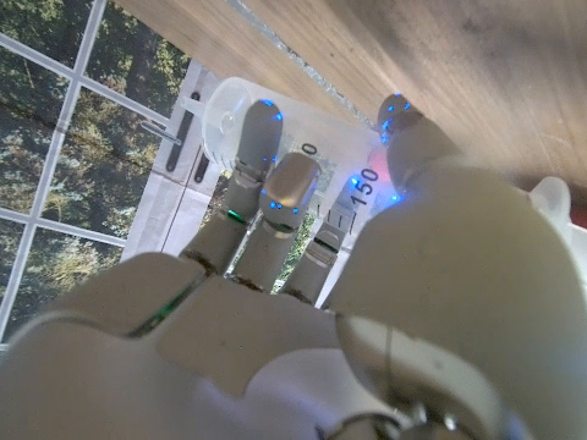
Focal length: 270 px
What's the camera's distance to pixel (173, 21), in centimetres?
32.6 centimetres

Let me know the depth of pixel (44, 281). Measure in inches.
17.1 inches

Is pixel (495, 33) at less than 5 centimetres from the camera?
No

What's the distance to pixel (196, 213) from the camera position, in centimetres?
50.2 centimetres

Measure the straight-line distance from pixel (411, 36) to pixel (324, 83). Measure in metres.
0.124 metres

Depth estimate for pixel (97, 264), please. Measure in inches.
18.0 inches

